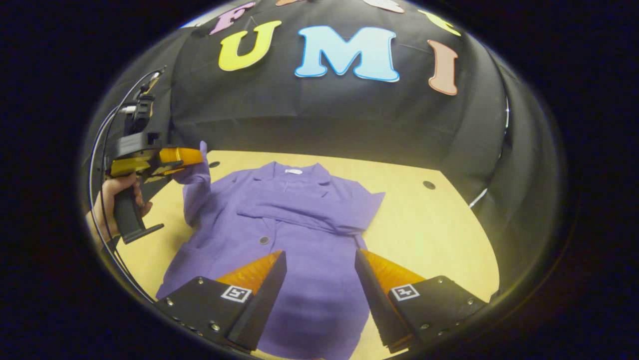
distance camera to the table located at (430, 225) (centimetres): 32.2
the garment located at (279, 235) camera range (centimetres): 29.0
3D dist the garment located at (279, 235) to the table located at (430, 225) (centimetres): 35.4
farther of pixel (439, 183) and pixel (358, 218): pixel (439, 183)
